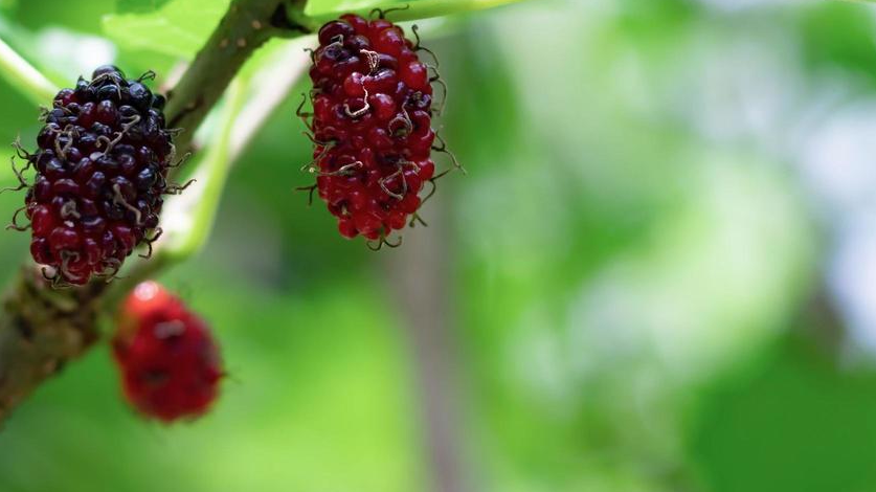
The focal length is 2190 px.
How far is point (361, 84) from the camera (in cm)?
21.4
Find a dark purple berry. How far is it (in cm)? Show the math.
Pixel: (97, 177)
Endpoints: (71, 283), (121, 75)
Span in pixels = √((121 - 71)² + (283 - 75)²) = 214 px
Actual span ≈ 2.1 cm
Distance = focal length × actual span / span in pixels = 2190 × 2.1 / 214 = 21.5 cm
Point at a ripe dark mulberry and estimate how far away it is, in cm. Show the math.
Pixel: (371, 125)
Endpoints: (362, 18), (377, 240)
Span in pixels = √((377 - 362)² + (240 - 18)²) = 223 px
Actual span ≈ 2.2 cm
Distance = focal length × actual span / span in pixels = 2190 × 2.2 / 223 = 21.6 cm
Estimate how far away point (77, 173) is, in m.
0.213
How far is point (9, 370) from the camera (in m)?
0.239
